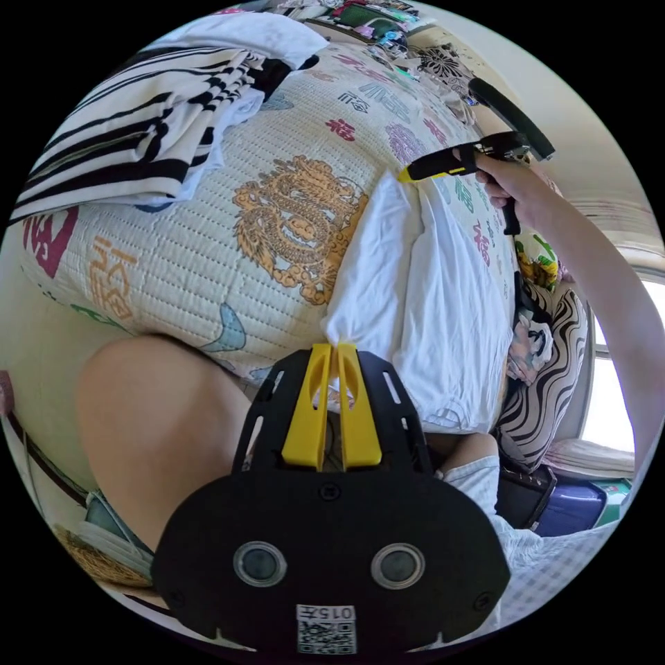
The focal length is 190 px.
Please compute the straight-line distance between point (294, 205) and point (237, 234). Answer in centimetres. 8.4 centimeters.
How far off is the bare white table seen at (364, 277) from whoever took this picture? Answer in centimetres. Bare white table not found.
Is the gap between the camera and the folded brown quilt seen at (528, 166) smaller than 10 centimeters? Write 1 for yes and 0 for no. Not in view.
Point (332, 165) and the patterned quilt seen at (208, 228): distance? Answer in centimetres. 21.0 centimeters.
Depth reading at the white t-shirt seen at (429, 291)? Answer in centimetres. 28.4 centimeters.
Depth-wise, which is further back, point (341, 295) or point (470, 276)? Point (470, 276).
